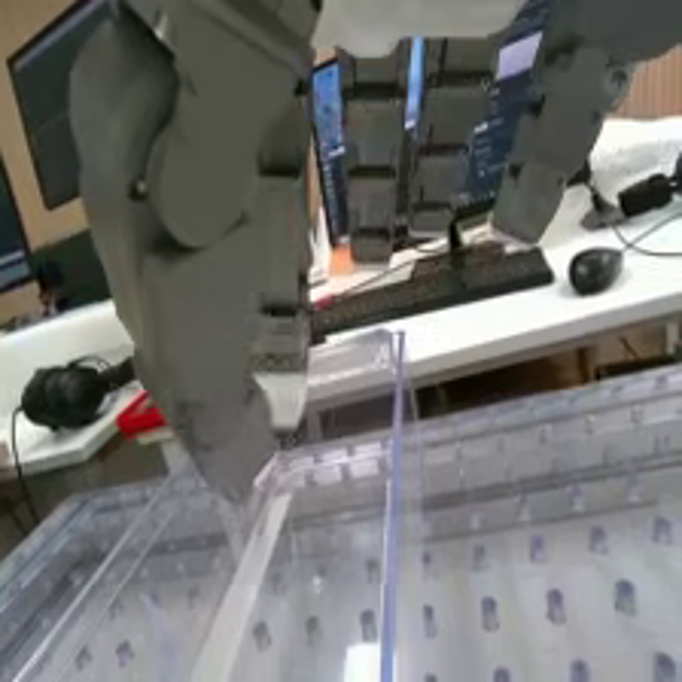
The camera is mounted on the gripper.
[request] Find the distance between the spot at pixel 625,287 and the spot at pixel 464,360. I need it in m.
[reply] 0.227 m.
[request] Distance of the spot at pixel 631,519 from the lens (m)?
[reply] 0.178 m.
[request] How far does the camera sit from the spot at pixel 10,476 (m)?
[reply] 0.724 m.
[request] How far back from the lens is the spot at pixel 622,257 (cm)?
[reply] 58.6 cm.
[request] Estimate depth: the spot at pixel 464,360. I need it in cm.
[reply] 55.0 cm.
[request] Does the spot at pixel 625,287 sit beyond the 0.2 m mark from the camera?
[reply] Yes.
